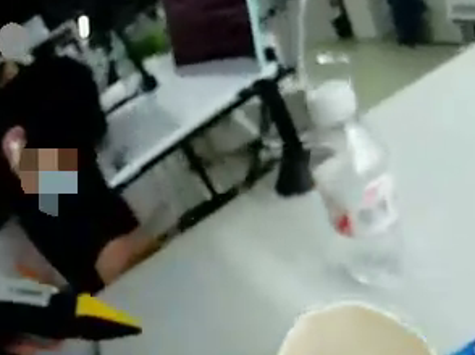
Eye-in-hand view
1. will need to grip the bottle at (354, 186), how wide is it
Looks like 5.3 cm.
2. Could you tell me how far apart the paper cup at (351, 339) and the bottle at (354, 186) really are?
roughly 12.9 cm
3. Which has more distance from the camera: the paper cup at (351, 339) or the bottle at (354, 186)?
I think the bottle.
